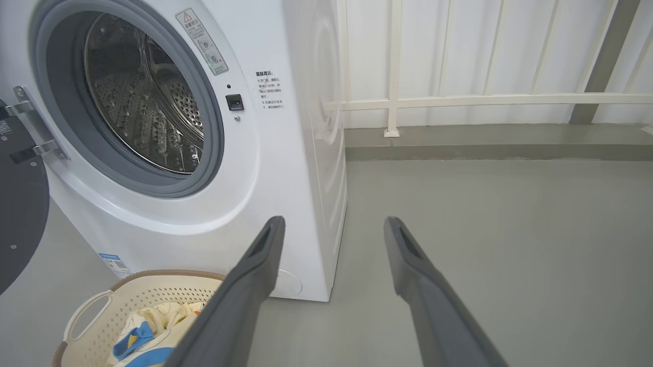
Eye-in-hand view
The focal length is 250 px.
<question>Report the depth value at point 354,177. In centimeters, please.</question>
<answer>roughly 104 centimeters</answer>
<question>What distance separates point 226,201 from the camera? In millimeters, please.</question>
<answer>roughly 450 millimeters</answer>
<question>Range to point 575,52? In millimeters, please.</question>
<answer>roughly 905 millimeters</answer>
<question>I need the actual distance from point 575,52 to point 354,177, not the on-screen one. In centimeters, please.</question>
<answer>roughly 95 centimeters</answer>
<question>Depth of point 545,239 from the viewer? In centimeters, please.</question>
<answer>roughly 65 centimeters</answer>
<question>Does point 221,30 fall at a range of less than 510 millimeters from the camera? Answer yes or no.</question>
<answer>yes</answer>
